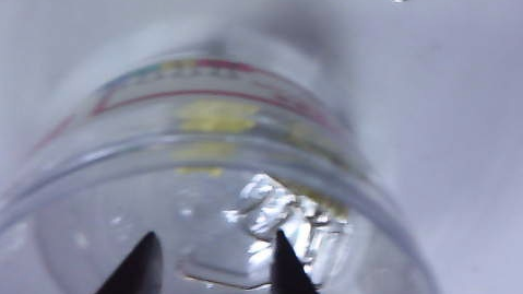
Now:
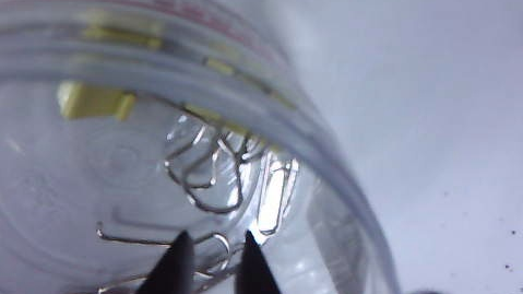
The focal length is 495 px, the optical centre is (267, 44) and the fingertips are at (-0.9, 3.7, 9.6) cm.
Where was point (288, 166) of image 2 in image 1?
[344, 231]
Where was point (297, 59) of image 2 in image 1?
[363, 143]
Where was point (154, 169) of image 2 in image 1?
[229, 221]
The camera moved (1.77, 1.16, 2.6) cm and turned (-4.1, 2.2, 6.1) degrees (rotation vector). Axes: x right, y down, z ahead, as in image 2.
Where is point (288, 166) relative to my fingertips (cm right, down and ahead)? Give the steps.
In image 1: (344, 231)
Lens distortion: small
Without the rotation = (344, 231) rotated by (4.1, -2.2, -6.1) degrees = (340, 183)
Disparity in x = 340 - 288 = 52 px
Pixels from centre = 340 - 267 = 73 px
Depth = (focal length * move right - pixels from centre * move ahead) / disparity = (495 * 1.77 - 73 * 2.6) / 52 = (876.15 - 189.8) / 52 = 686.35 / 52 = 13.2 cm
Right of the camera = (x - centre x) * depth / focal length = (288 - 267) * 13.2 / 495 = 0.6 cm
Down from the camera = (y - centre y) * depth / focal length = (166 - 44) * 13.2 / 495 = 3.3 cm
From the fingertips = (right, down, depth) - fingertips = (0.6, 3.3, 13.2) - (-0.9, 3.7, 9.6) = (1.5, -0.4, 3.6) cm
Is that point where the fingertips would close? no
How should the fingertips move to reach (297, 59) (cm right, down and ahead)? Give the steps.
In image 1: (363, 143)
Lens distortion: small
Without the rotation = (363, 143) rotated by (4.1, -2.2, -6.1) degrees = (350, 97)
Disparity in x = 350 - 297 = 53 px
Pixels from centre = 350 - 267 = 83 px
Depth = (focal length * move right - pixels from centre * move ahead) / disparity = (495 * 1.77 - 83 * 2.6) / 53 = (876.15 - 215.8) / 53 = 660.35 / 53 = 12.5 cm
Right of the camera = (x - centre x) * depth / focal length = (297 - 267) * 12.5 / 495 = 0.8 cm
Down from the camera = (y - centre y) * depth / focal length = (59 - 44) * 12.5 / 495 = 0.4 cm
From the fingertips = (right, down, depth) - fingertips = (0.8, 0.4, 12.5) - (-0.9, 3.7, 9.6) = (1.7, -3.3, 2.9) cm
Is that point where the fingertips would close? no
